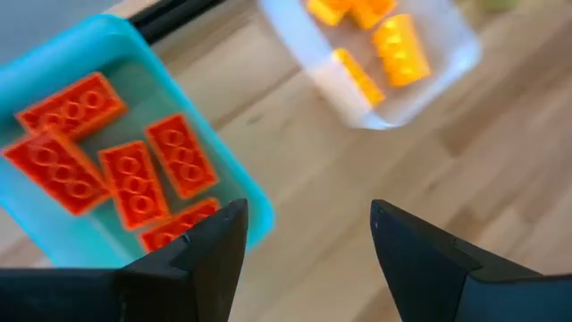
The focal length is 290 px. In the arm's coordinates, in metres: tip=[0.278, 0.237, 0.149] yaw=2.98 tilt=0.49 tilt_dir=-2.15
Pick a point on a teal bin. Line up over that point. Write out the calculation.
Teal bin: pixel (241, 187)
Spot straight below the gripper: (271, 203)
Gap right in the picture ≈ -0.020 m
Gap up in the picture ≈ 0.013 m
Picture right, in the arm's axes = (cos(yaw), sin(yaw)) = (cos(2.98), sin(2.98)) = (-0.987, 0.161)
Picture up, in the arm's axes = (-sin(yaw), cos(yaw)) = (-0.161, -0.987)
Move = gap right × picture right + gap up × picture up = -0.020 × (-0.987, 0.161) + 0.013 × (-0.161, -0.987) = (0.018, -0.016) m
Goal = tip + move = (0.278, 0.237) + (0.018, -0.016) = (0.296, 0.221) m
Distance to move = √(0.018² + (-0.016)²) = 0.024 m
Already lined up (within 0.02 m)? 0.024 ≥ 0.02, so no
